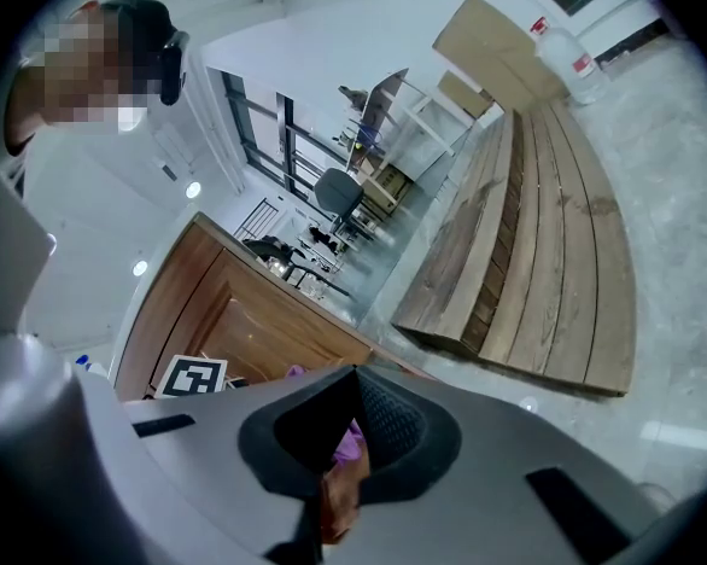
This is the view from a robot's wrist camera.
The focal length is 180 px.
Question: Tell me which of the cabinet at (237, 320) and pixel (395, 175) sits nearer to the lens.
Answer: cabinet at (237, 320)

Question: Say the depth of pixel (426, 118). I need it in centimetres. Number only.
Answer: 123

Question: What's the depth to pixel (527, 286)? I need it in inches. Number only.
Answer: 14

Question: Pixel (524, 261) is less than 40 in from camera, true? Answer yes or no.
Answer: yes

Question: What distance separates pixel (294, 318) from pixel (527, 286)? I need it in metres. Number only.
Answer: 0.54

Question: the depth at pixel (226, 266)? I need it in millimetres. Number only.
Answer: 238

